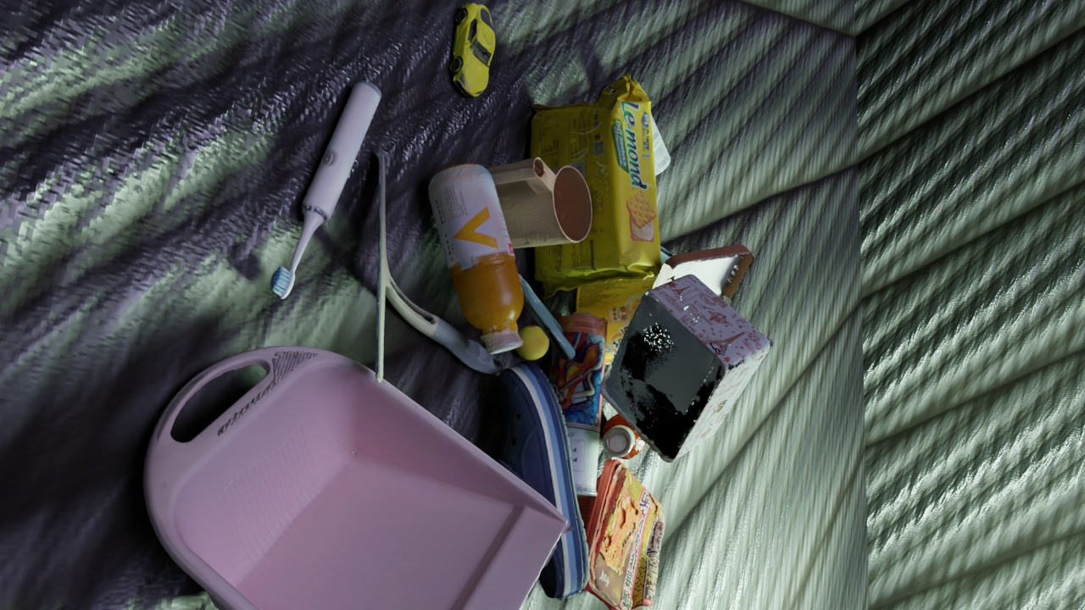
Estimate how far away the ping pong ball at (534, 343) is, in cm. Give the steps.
Edges: (532, 325), (532, 361)
Physical span across the view ≈ 4.2 cm
Span in pixels = 361 - 325 = 36 px
Focal length ≈ 780 px
Depth = focal length * physical span / span in pixels = 780 * 4.2 / 36 = 91.0 cm
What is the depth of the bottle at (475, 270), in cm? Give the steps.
Edges: (454, 166), (507, 351)
Physical span across the view ≈ 19.4 cm
Span in pixels = sqrt((507 - 454)^2 + (351 - 166)^2) = 192 px
Depth = focal length * physical span / span in pixels = 780 * 19.4 / 192 = 78.8 cm
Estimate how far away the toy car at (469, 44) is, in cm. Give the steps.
Edges: (478, 4), (468, 96)
Physical span across the view ≈ 10.2 cm
Span in pixels = sqrt((478 - 468)^2 + (96 - 4)^2) = 93 px
Depth = focal length * physical span / span in pixels = 780 * 10.2 / 93 = 85.5 cm
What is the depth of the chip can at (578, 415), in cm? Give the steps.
Edges: (583, 312), (577, 495)
Physical span across the view ≈ 22.2 cm
Span in pixels = sqrt((583 - 577)^2 + (495 - 312)^2) = 183 px
Depth = focal length * physical span / span in pixels = 780 * 22.2 / 183 = 94.6 cm
